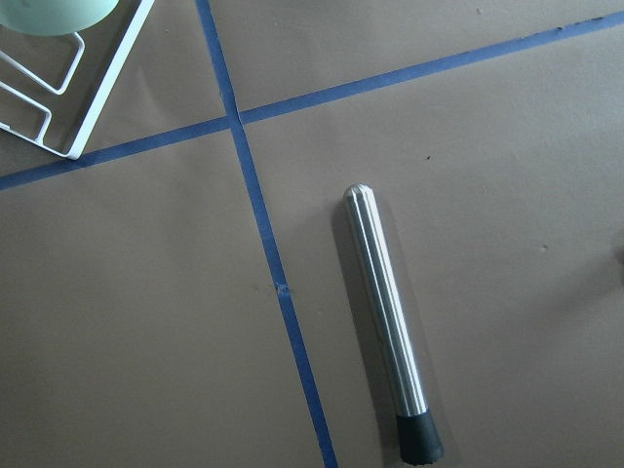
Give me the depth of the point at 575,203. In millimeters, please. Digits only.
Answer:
354
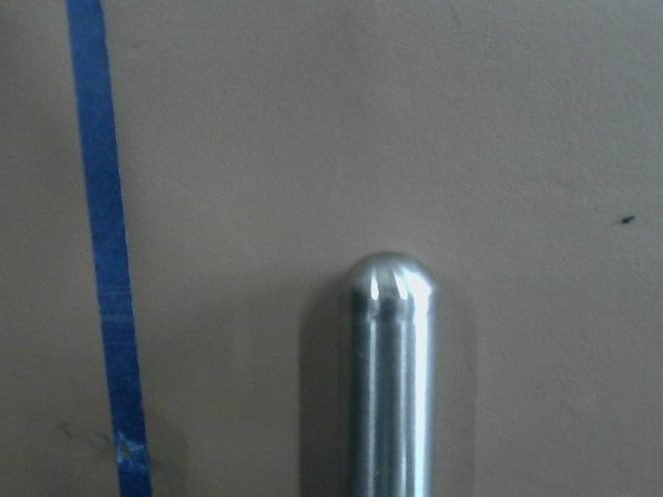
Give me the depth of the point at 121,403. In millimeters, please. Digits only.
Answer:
163
